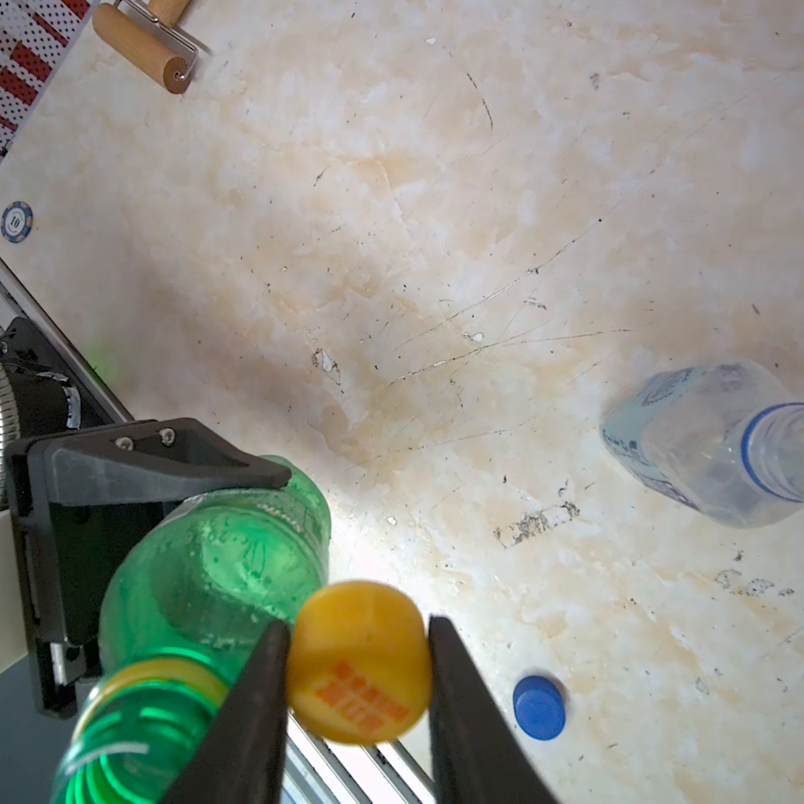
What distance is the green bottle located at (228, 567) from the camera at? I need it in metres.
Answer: Roughly 0.123 metres
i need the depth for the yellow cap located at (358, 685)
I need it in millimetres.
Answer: Roughly 82 millimetres
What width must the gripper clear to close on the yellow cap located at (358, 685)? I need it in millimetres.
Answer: Roughly 27 millimetres
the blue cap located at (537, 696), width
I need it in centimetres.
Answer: Roughly 3.2 centimetres
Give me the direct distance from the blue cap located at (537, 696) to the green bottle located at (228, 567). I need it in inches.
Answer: Roughly 10.6 inches
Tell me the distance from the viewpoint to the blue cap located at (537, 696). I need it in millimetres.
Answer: Roughly 295 millimetres
